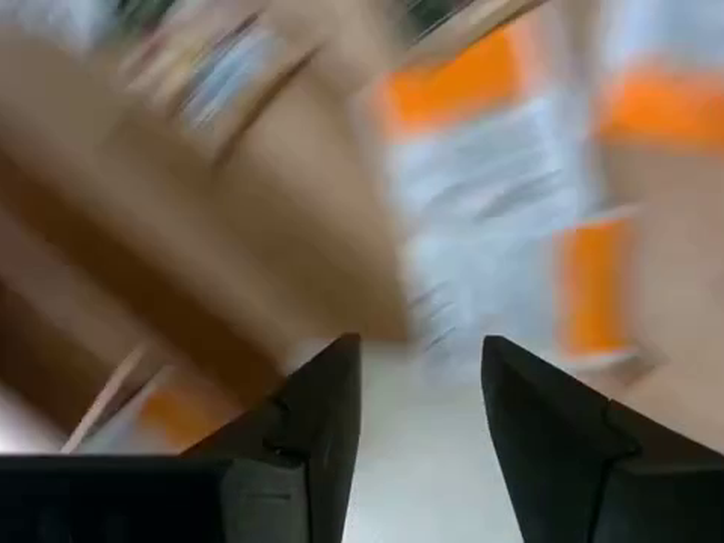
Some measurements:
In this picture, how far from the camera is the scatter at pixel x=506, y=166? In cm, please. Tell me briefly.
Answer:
It's roughly 17.6 cm from the lens.
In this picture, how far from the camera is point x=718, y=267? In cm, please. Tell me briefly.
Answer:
It's roughly 17.1 cm from the lens.
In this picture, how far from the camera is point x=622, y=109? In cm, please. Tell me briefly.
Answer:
It's roughly 16.1 cm from the lens.
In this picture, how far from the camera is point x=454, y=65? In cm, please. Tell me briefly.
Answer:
It's roughly 17.1 cm from the lens.
